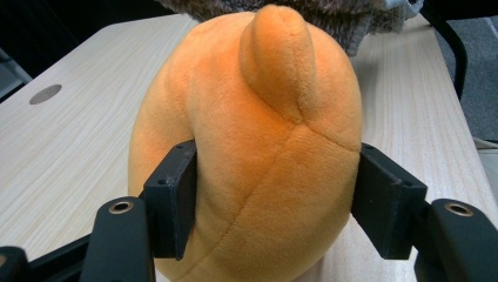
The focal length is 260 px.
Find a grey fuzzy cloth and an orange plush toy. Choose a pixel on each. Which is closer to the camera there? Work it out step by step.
Grey fuzzy cloth: at (350, 19), depth ≈ 18.2 cm
Orange plush toy: at (253, 93), depth ≈ 7.1 cm
Compare the depths: 7.1 < 18.2
Answer: orange plush toy
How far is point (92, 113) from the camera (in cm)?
31.7
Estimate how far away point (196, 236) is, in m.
0.084
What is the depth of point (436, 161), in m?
0.170
